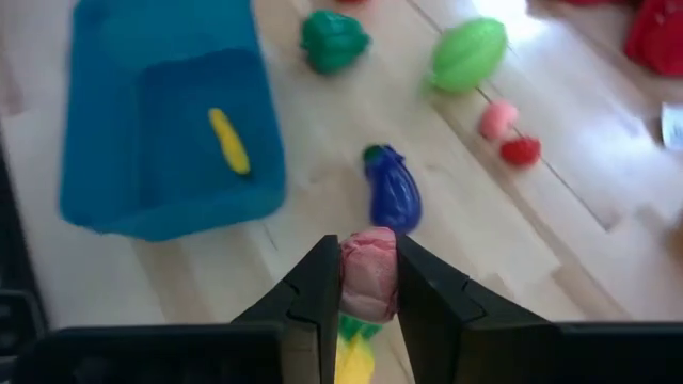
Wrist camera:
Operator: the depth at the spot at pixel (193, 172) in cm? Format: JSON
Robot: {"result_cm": 26.7}
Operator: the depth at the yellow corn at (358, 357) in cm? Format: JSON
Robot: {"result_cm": 18.8}
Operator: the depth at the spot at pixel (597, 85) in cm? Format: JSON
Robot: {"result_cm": 29.7}
